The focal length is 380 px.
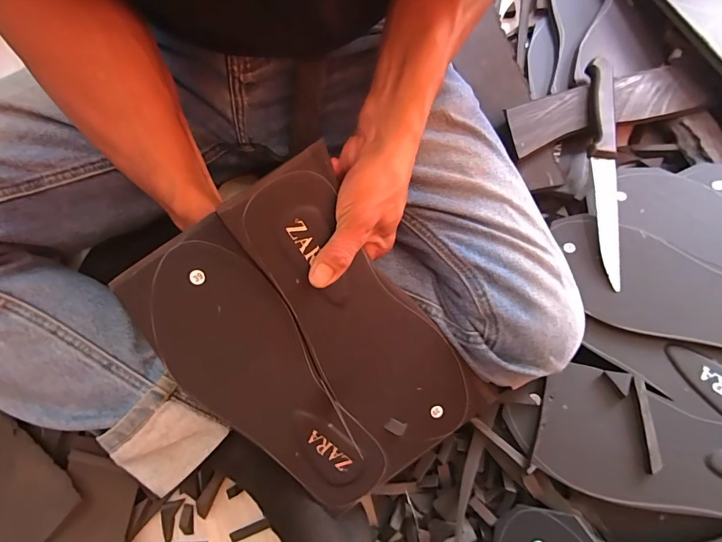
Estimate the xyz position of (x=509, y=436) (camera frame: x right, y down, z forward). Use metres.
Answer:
(0.134, 0.149, 0.347)

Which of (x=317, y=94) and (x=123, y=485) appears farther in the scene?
(x=123, y=485)

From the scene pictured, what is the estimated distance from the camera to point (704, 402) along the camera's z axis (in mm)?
318

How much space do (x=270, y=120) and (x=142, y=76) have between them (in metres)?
0.111

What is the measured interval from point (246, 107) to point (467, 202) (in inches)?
8.48

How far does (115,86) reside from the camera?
0.829 feet

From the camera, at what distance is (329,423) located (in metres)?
0.315

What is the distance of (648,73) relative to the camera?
1.446 feet

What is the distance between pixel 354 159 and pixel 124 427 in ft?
0.944

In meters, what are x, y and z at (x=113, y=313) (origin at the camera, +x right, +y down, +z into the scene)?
(-0.223, 0.038, 0.344)

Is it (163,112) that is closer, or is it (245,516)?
(163,112)

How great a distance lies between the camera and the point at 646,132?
0.453 m

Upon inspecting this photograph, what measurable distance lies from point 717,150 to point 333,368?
0.479m

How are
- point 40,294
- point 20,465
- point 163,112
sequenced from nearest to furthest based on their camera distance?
point 163,112 → point 40,294 → point 20,465

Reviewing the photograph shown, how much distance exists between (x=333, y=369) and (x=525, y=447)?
0.185m

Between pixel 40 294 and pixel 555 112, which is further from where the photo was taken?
pixel 555 112

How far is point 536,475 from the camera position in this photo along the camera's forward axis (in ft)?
1.087

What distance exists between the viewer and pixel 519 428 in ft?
1.121

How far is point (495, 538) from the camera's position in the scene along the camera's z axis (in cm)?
33.3

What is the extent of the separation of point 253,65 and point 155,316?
21.9cm

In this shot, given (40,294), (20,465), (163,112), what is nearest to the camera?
(163,112)

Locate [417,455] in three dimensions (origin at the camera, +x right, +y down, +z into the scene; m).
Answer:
(0.049, 0.160, 0.333)

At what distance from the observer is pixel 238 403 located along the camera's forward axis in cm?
29.7
